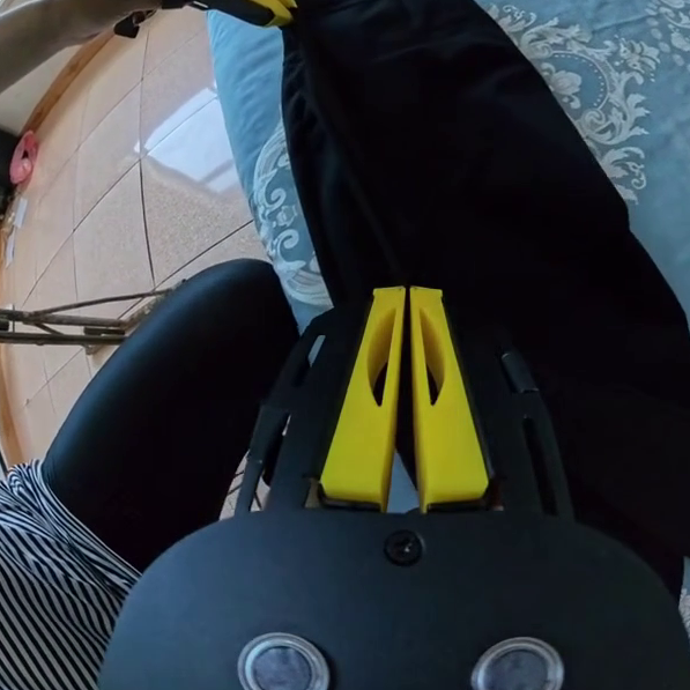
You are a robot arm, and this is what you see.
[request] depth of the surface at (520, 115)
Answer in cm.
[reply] Close to 21.9 centimetres.
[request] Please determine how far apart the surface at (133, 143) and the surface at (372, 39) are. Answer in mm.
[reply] It comes to 1673 millimetres.
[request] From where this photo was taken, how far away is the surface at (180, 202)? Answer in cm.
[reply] It's roughly 115.2 centimetres from the lens.
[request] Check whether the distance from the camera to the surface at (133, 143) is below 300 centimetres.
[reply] yes
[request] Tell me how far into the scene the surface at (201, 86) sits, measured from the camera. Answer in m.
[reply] I'd estimate 1.163 metres.
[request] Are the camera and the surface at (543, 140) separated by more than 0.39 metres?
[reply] no
